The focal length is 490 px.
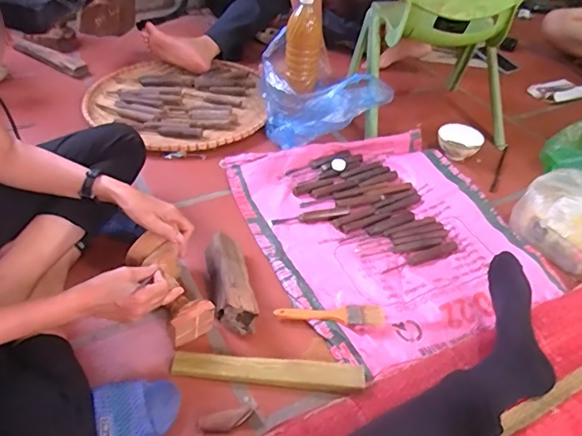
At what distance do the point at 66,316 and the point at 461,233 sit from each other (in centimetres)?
72.7

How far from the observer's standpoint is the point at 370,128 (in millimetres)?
1203

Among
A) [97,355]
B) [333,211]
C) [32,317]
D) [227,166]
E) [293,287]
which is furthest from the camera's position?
[227,166]

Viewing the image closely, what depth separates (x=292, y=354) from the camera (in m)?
0.79

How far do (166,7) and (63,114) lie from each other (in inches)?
34.24

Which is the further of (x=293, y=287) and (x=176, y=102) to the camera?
(x=176, y=102)

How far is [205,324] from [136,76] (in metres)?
0.91

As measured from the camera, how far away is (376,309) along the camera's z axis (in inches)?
32.23

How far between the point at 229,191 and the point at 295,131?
22.2 cm

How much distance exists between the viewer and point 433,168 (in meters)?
1.12

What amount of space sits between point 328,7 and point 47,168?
1.00 metres

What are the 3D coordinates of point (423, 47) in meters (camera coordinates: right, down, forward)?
(0.388, -0.502, 1.433)

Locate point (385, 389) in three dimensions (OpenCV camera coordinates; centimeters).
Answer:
(14.1, 25.6, 72.9)

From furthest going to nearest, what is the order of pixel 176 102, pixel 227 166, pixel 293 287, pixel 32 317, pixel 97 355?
pixel 176 102 → pixel 227 166 → pixel 293 287 → pixel 97 355 → pixel 32 317

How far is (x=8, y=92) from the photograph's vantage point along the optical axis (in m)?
1.28

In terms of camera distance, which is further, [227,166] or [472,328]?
[227,166]

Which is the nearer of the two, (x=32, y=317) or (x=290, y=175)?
(x=32, y=317)

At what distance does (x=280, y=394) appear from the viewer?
2.365ft

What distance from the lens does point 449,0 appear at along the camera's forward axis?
1023mm

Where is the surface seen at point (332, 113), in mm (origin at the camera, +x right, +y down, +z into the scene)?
(97, -242, 1138)

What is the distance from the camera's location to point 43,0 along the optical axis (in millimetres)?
446

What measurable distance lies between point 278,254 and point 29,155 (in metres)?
0.45

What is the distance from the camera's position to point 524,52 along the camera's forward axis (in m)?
1.65
